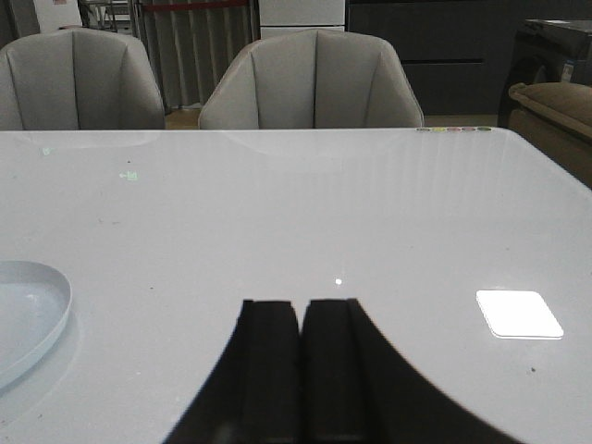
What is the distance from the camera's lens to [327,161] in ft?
2.426

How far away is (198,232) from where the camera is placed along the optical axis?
53.0 centimetres

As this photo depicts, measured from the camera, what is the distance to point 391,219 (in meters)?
0.552

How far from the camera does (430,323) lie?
38.3cm

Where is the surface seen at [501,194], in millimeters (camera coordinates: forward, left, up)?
(610, -278, 22)

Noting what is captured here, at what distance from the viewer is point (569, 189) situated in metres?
0.622

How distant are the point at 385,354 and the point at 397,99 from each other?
3.078 feet

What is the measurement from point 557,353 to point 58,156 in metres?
0.762

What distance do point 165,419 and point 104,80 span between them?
1.032 m

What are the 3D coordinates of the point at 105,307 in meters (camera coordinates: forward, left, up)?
(0.410, 0.167, -0.086)

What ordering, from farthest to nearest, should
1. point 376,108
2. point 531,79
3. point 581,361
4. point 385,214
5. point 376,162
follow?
point 531,79 > point 376,108 > point 376,162 > point 385,214 > point 581,361

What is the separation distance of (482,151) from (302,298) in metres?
0.502

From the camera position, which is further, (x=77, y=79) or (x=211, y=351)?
(x=77, y=79)

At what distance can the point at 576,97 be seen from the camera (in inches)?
53.35

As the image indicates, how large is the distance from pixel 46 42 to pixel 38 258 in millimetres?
876

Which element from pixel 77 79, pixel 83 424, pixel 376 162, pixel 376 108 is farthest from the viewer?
pixel 77 79

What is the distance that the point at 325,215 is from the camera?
56.3cm

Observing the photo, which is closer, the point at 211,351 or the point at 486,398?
the point at 486,398

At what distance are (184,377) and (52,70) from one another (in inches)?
42.49

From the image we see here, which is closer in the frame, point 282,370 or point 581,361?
point 282,370

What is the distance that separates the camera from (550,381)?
12.85 inches

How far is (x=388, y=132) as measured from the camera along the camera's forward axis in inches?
34.40

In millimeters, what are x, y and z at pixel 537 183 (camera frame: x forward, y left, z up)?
(643, -343, 39)
